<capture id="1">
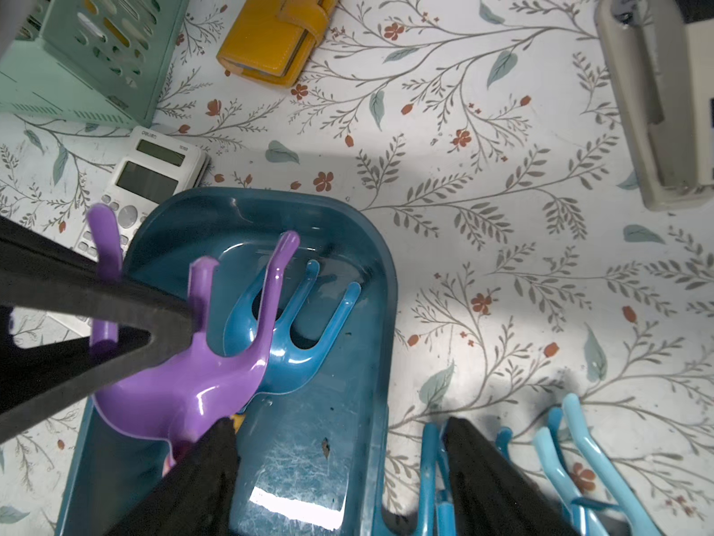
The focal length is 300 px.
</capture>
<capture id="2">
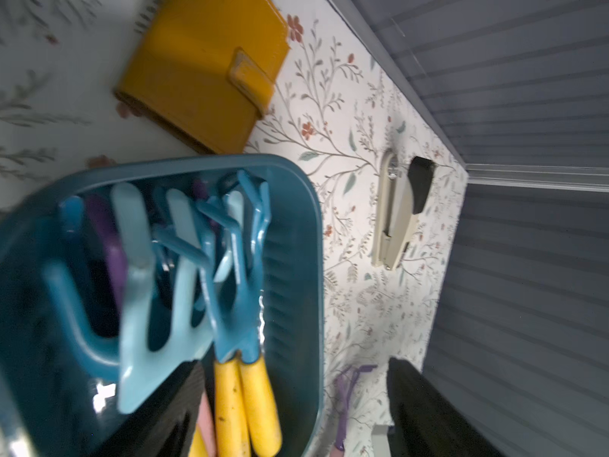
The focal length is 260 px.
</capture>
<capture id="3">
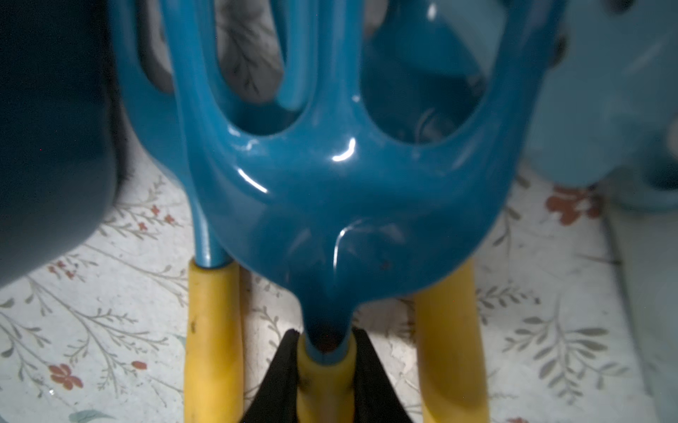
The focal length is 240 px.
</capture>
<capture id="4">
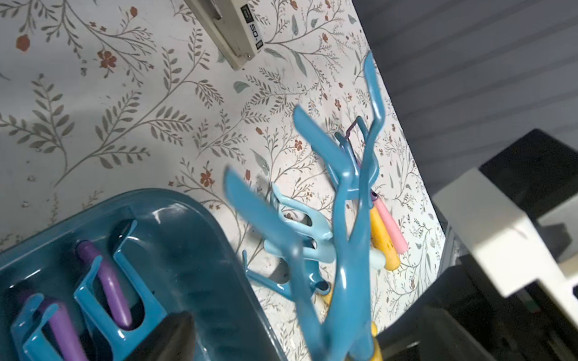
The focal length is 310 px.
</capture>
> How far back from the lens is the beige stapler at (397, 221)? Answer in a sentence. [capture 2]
The distance from the camera to the beige stapler at (397, 221) is 35 cm.
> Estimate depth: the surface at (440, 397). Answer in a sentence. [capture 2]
The surface at (440, 397) lies at roughly 8 cm from the camera.
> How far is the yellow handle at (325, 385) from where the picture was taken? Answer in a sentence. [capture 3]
Relative to the camera, the yellow handle at (325, 385) sits at a depth of 7 cm.
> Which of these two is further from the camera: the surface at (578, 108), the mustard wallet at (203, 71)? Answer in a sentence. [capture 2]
Depth comparison of the surface at (578, 108) and the mustard wallet at (203, 71): the farther is the surface at (578, 108).
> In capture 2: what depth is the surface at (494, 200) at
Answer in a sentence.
The z-distance from the camera to the surface at (494, 200) is 67 cm.
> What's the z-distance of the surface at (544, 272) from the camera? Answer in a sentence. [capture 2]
The picture puts the surface at (544, 272) at a depth of 59 cm.
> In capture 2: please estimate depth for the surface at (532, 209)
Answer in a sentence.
The surface at (532, 209) lies at roughly 62 cm from the camera.
